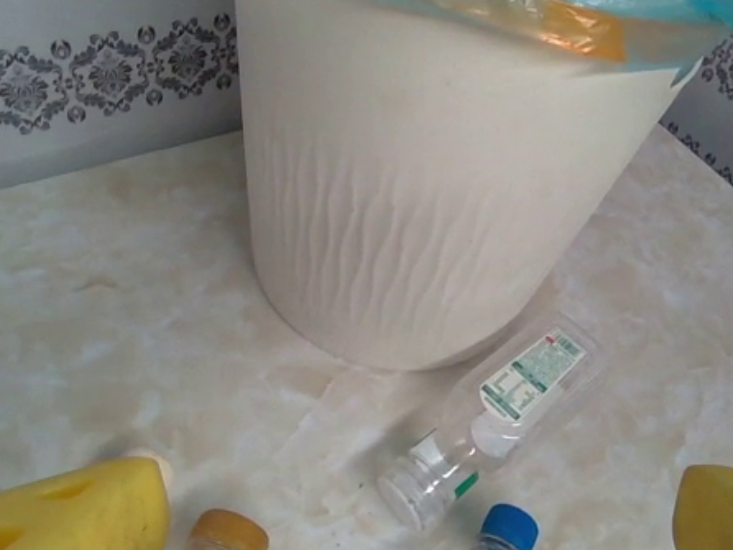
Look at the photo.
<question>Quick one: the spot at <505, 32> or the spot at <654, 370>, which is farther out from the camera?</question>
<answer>the spot at <654, 370></answer>
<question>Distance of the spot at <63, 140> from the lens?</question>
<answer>approx. 515 mm</answer>
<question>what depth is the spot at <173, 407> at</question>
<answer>approx. 415 mm</answer>
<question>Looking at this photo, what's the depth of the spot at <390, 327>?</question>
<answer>approx. 404 mm</answer>
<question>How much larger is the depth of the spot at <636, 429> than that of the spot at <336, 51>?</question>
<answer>approx. 191 mm</answer>
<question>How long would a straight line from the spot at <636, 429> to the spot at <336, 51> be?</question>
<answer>approx. 345 mm</answer>
